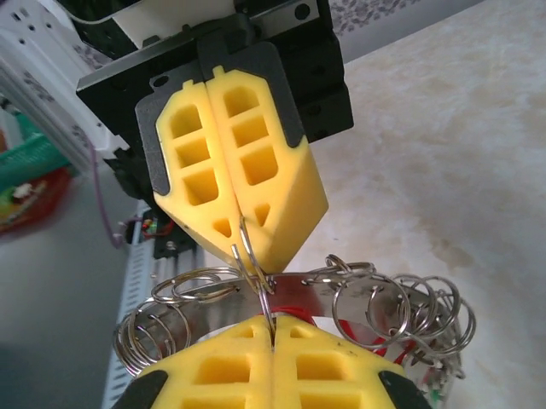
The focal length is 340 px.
[INFO] extra depth of the surface at (55, 272) over the surface at (200, 295): 45.8 cm
[INFO] estimated depth of the surface at (365, 121): 55.2 cm
[INFO] the surface at (365, 121) → the surface at (466, 133) length: 15.4 cm
[INFO] distance camera to the surface at (405, 54): 65.1 cm
